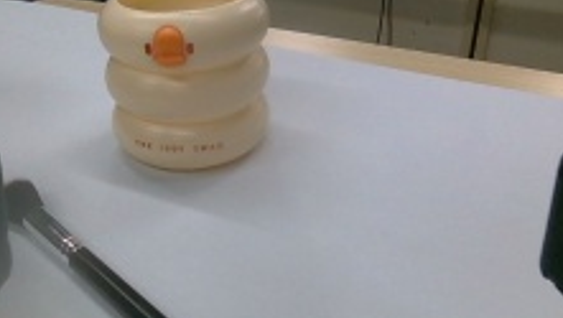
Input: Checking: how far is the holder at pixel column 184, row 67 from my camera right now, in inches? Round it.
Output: approx. 12 in
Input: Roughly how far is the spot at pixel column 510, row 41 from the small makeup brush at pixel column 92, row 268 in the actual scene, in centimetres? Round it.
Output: approx. 148 cm
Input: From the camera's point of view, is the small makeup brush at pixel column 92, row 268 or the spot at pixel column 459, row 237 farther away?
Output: the spot at pixel column 459, row 237
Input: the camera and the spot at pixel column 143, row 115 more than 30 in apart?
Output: no
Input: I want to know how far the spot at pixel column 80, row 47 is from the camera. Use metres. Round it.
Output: approx. 0.53 m
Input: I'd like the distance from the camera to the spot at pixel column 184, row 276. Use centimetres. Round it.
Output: approx. 26 cm
